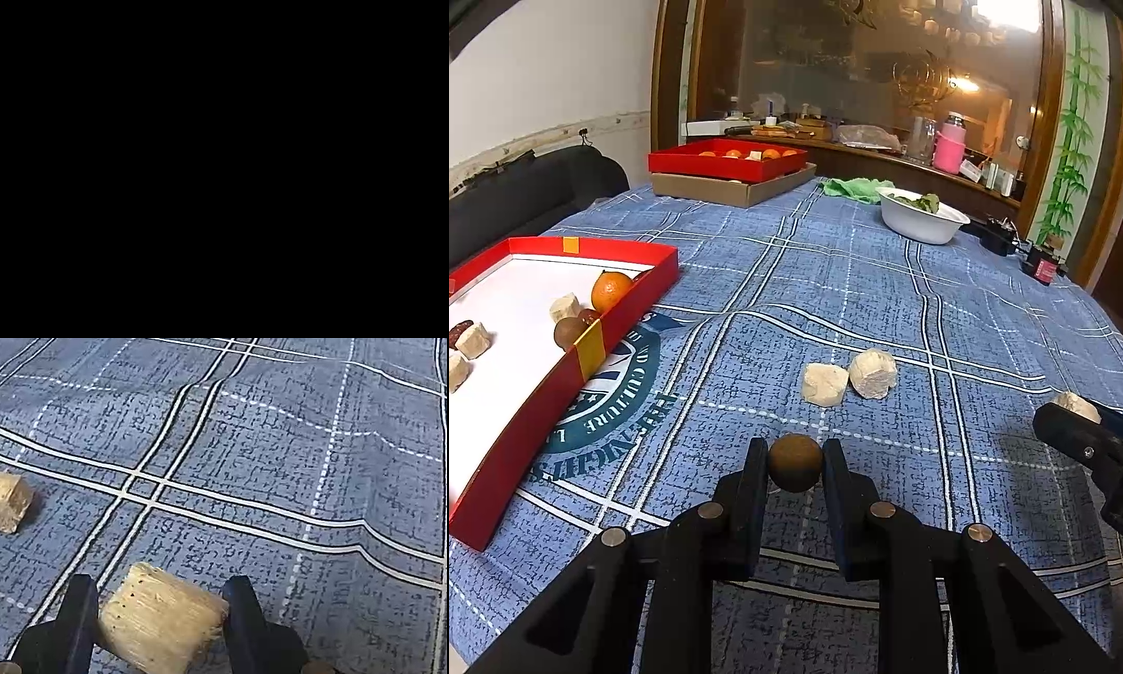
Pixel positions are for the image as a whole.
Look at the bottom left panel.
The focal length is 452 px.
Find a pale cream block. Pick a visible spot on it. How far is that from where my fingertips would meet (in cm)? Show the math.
Where the fingertips would meet: pixel (160, 606), depth ≈ 12.9 cm
Pale cream block: pixel (162, 633), depth ≈ 10.1 cm
Forward = object depth - fingertip depth = 10.1 - 12.9 = -2.8 cm
Right of the fingertips ≈ 0.0 cm
Down from the fingertips ≈ -0.1 cm
Distance = √(forward² + right² + down²) = √((-2.8)² + 0.0² + (-0.1)²) = 2.8 cm
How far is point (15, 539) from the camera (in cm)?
20.1
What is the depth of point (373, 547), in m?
0.176
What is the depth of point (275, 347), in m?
0.305
